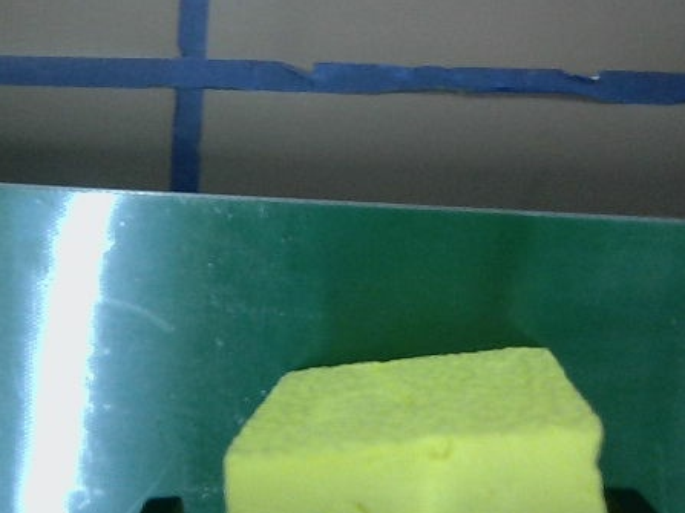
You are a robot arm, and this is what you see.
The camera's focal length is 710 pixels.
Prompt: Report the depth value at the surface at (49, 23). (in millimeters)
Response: About 241 mm from the camera.

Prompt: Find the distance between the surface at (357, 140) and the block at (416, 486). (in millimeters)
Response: Roughly 132 mm.

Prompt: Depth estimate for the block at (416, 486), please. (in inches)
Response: Approximately 4.9 in.

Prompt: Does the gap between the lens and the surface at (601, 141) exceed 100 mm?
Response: yes

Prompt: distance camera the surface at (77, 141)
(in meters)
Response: Around 0.242 m.

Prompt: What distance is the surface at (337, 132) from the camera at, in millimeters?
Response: I'd say 231 mm.

